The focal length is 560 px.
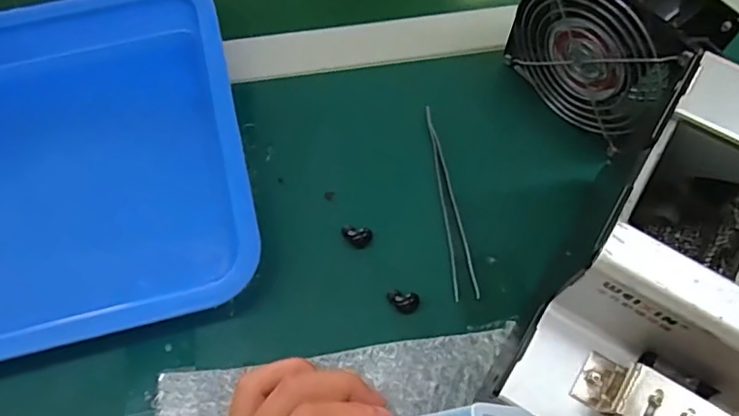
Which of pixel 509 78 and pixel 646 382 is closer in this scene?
pixel 646 382

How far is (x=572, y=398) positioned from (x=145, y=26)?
0.408m

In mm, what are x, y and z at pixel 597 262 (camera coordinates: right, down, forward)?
(92, 22, 226)

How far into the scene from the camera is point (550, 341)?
10.92 inches

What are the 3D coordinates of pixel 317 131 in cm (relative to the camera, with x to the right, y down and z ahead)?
(-4.0, -5.8, 42.7)

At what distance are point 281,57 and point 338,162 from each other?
102 mm

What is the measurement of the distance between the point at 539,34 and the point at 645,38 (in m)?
0.081

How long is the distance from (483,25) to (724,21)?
17.5cm

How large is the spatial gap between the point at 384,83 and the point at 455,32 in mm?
71

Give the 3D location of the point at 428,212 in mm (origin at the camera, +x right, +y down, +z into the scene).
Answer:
(41, 3, 387)

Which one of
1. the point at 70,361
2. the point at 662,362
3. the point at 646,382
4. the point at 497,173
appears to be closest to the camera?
the point at 646,382

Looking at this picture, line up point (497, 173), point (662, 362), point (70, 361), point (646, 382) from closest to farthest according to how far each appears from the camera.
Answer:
point (646, 382)
point (662, 362)
point (70, 361)
point (497, 173)

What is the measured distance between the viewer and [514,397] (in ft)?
0.881

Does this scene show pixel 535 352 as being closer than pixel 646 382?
No

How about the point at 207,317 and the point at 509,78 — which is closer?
the point at 207,317

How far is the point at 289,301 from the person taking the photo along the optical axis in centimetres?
37.3

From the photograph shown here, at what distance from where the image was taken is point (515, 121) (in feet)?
1.389

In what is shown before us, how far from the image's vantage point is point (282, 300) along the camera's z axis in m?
0.373

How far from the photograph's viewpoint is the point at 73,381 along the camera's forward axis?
0.350 metres

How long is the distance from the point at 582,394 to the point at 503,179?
0.586 feet

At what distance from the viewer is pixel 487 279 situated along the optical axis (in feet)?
1.210

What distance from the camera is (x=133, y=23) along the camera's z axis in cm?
45.0

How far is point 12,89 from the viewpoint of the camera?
1.486 ft
